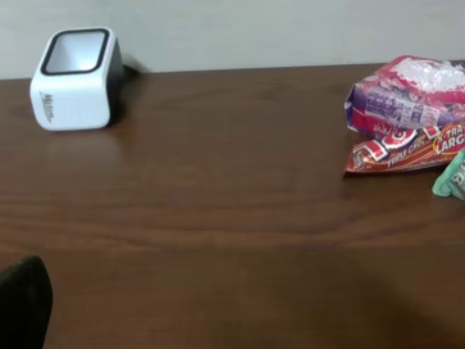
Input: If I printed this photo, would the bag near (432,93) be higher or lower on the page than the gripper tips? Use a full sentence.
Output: In the photo, the bag near (432,93) appears higher than the gripper tips.
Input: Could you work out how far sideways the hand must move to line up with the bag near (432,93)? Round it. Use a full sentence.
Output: Taken left-right from the claw, the bag near (432,93) is located 17 centimeters to the right.
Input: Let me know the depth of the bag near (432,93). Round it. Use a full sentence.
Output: From where the picture was taken, the bag near (432,93) is about 38 centimeters away.
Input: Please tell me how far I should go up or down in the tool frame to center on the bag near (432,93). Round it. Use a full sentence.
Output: For the arm to point straight at the bag near (432,93), its up/down shift in the gripper's frame is 5 centimeters down.
